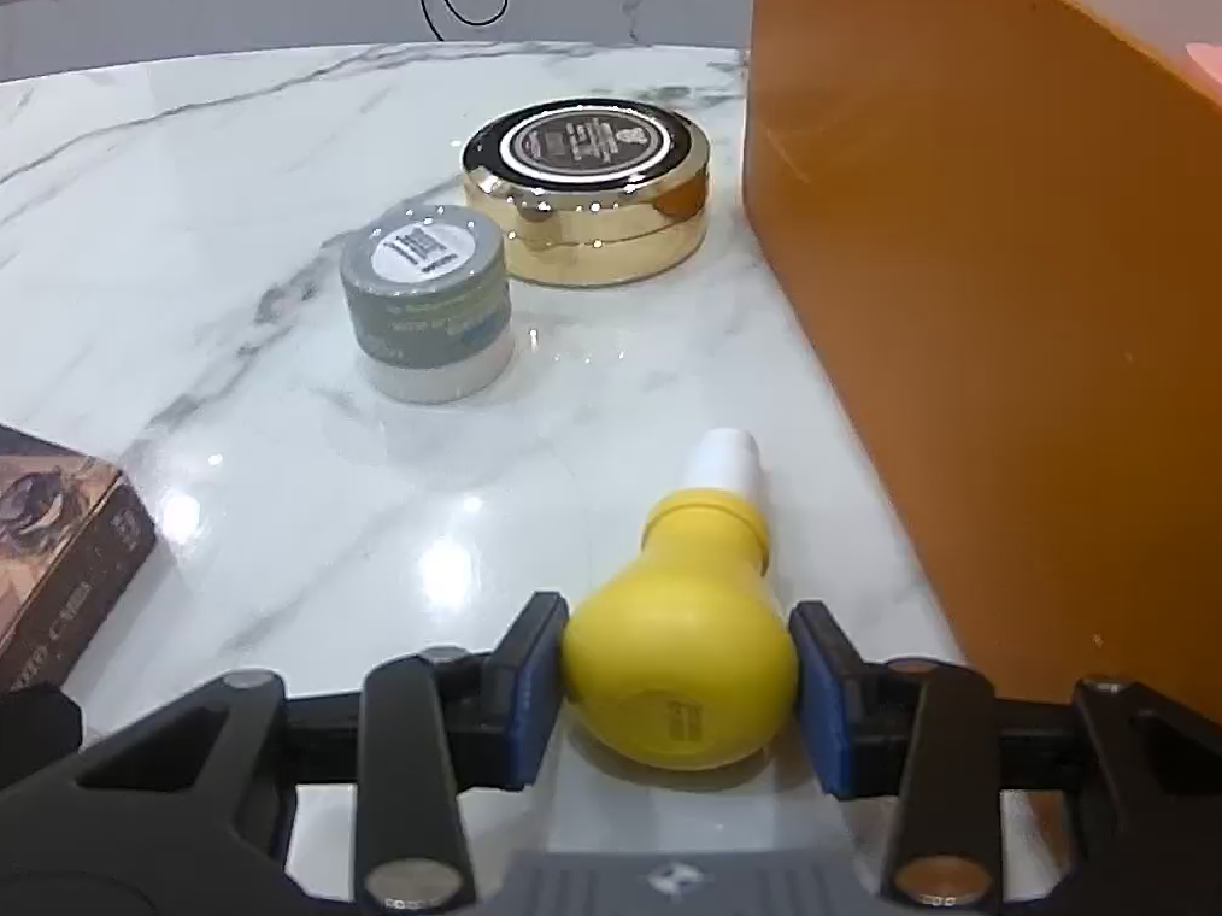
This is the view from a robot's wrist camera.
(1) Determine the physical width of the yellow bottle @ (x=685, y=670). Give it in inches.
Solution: 1.1 inches
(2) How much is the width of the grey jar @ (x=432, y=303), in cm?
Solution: 3.9 centimetres
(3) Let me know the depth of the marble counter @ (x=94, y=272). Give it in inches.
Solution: 10.4 inches
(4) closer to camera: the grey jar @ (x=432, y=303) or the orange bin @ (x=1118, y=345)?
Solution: the orange bin
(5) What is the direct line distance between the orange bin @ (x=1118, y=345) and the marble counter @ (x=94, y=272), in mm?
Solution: 306 millimetres
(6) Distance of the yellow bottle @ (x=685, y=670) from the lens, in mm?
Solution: 111 millimetres
